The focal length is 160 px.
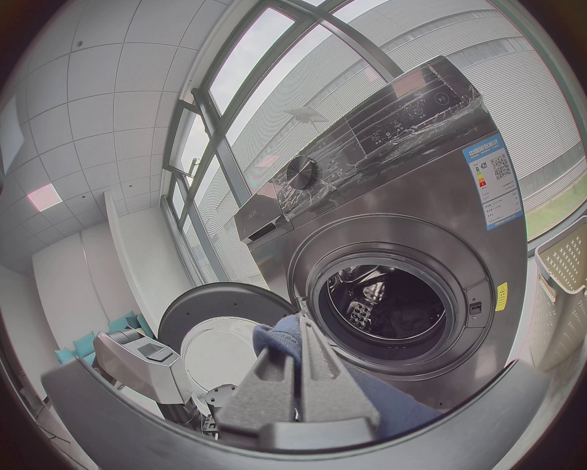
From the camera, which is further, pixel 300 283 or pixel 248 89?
pixel 248 89

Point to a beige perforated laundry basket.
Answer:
(562, 276)

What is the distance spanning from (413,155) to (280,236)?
0.294 m

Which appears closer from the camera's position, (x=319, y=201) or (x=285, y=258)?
(x=319, y=201)

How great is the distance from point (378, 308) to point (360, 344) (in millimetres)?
164

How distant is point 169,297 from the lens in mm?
2774

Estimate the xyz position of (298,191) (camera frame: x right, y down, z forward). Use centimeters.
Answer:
(0.9, -8.0, 28.6)

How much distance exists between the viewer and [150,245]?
9.422ft

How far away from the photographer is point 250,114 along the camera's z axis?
1245 millimetres

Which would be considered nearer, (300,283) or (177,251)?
(300,283)

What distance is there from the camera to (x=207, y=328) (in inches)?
12.98

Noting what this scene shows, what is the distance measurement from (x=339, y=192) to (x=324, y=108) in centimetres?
102.7

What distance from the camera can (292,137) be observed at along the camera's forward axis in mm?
1099

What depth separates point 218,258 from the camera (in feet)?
8.172

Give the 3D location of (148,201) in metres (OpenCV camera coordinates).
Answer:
(-3.453, -0.782, 2.949)

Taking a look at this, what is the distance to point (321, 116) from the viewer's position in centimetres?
92.0

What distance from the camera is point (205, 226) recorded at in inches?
98.66

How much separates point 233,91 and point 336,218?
189.7 centimetres
